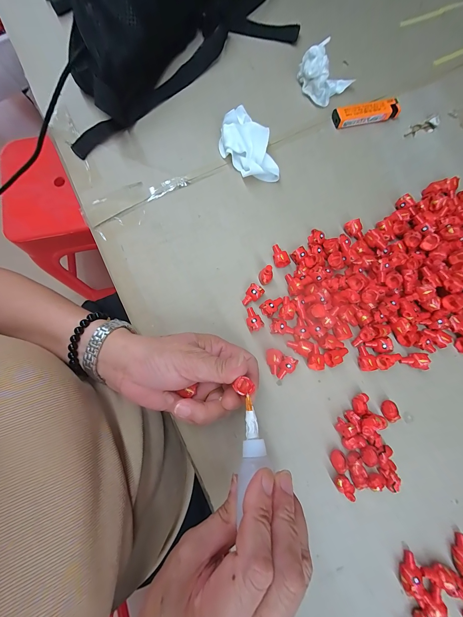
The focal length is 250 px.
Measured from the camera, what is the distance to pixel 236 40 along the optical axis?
1.145 feet

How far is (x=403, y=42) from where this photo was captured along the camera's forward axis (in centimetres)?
36.1

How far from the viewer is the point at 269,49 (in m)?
0.346

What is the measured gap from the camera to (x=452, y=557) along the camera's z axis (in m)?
0.232

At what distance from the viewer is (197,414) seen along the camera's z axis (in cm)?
20.5

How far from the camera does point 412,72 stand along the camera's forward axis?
0.351m

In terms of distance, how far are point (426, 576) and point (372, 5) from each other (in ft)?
2.271

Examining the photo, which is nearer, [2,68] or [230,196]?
[230,196]

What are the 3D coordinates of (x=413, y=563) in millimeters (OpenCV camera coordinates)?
(164, 230, 227)

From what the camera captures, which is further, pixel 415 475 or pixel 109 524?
pixel 415 475

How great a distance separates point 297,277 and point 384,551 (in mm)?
275

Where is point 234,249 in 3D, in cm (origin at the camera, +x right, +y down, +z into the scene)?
(0.3, -6.8, 29.0)

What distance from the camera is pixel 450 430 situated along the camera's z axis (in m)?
0.258

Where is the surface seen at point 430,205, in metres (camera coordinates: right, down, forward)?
(0.228, -0.118, 0.288)

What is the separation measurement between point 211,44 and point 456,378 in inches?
19.87

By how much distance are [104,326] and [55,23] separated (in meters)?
0.607

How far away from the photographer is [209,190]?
300 millimetres

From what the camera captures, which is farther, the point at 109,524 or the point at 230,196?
the point at 230,196

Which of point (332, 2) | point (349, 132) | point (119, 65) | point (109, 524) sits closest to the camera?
point (109, 524)

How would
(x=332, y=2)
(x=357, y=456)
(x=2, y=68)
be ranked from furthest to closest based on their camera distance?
(x=2, y=68) → (x=332, y=2) → (x=357, y=456)

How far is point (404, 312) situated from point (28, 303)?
38.3cm

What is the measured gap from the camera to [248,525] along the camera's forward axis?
0.139 meters

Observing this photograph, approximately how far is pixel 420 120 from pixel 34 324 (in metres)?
0.518
